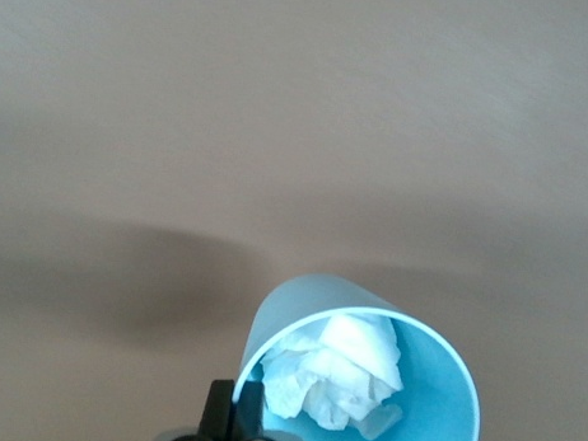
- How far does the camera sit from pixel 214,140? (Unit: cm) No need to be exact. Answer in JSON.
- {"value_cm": 28}
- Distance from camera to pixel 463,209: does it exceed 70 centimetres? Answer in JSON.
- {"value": false}
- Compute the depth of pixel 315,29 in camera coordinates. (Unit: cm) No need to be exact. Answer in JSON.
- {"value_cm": 27}
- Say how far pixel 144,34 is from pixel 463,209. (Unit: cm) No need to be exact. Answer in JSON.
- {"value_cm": 21}
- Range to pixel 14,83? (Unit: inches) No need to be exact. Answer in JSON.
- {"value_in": 10}
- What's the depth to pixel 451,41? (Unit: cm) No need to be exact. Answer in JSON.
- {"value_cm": 29}
